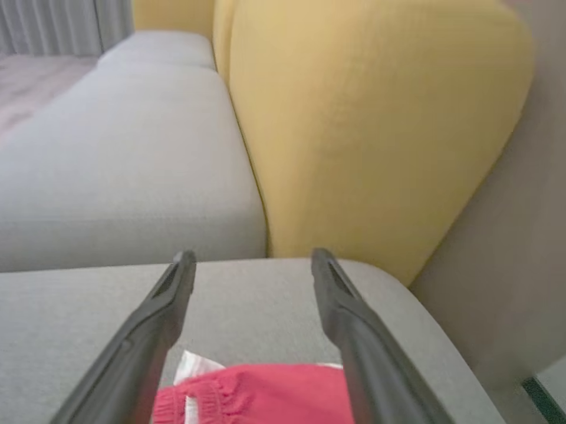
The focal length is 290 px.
Query: quick q: the red garment @ (272, 394) under 0.091m from the cam? Answer yes or no.
Result: no
Query: Please determine how far apart point (112, 73) and the red garment @ (272, 394) are. In metres, please.
Result: 1.188
Query: What's the range from the camera to point (99, 297) (metres)?
Result: 0.283
Query: Can you tell me whether point (365, 192) or point (174, 123) is closer to the camera?
Result: point (365, 192)
